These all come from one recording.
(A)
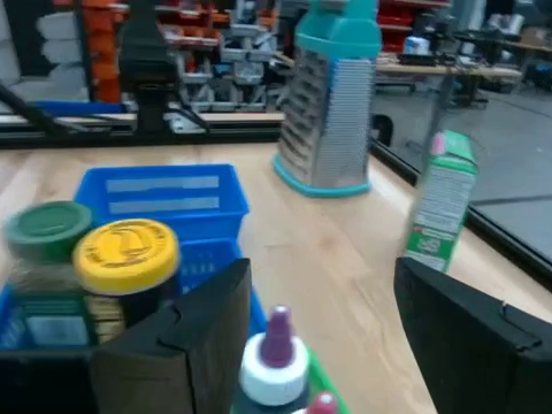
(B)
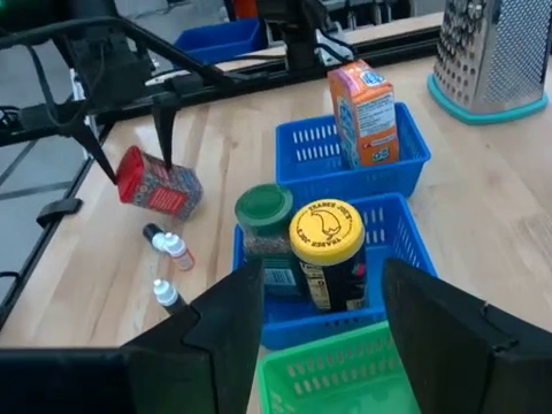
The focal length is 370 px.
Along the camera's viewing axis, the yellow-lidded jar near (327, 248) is 233 millimeters out.
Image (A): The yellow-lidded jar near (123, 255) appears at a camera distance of 185 millimeters.
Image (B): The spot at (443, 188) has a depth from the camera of 395 millimeters.
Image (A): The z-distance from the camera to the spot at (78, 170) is 518 millimeters.
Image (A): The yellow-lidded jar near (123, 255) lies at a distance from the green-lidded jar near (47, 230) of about 50 millimeters.
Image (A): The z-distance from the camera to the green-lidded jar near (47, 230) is 200 millimeters.
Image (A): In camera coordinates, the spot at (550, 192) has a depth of 2479 millimeters.
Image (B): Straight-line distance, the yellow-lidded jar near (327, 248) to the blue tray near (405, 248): 110 millimeters.
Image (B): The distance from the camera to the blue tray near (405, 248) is 311 millimeters.
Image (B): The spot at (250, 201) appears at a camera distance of 282 millimeters.
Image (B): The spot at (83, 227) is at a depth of 487 millimeters.
